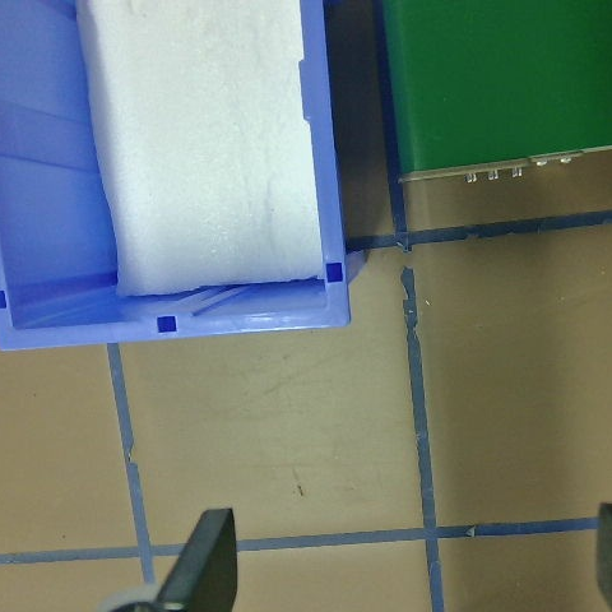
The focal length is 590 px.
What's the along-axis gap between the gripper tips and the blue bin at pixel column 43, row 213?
215 millimetres or so.

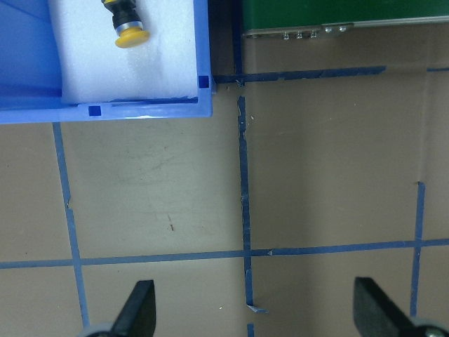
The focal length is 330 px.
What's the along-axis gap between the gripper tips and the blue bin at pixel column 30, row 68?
187 millimetres or so.

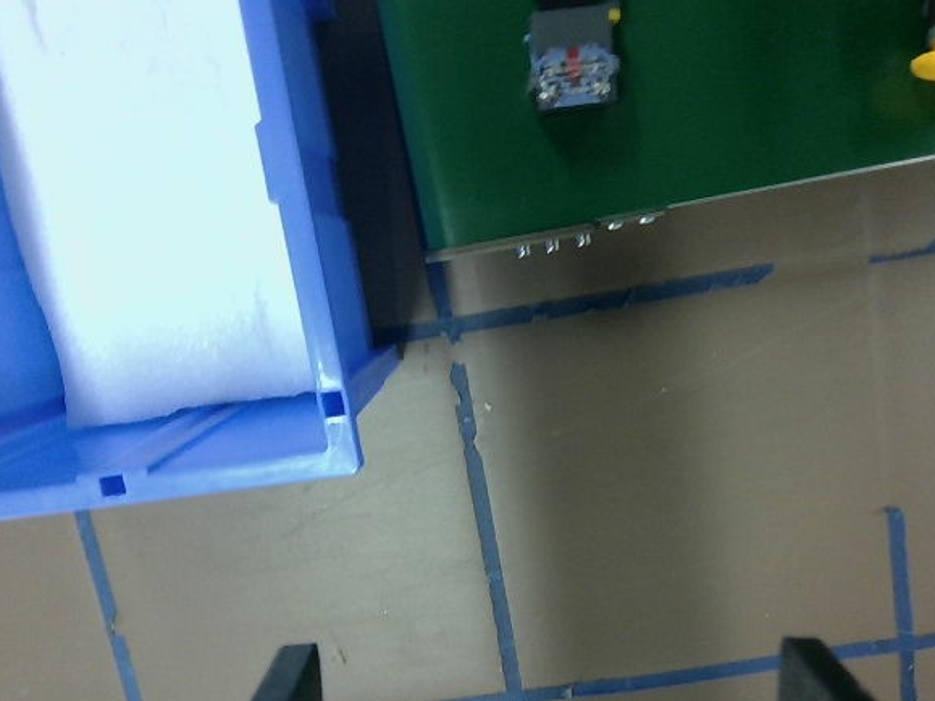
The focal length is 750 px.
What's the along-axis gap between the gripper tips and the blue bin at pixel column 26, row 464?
190 millimetres or so.

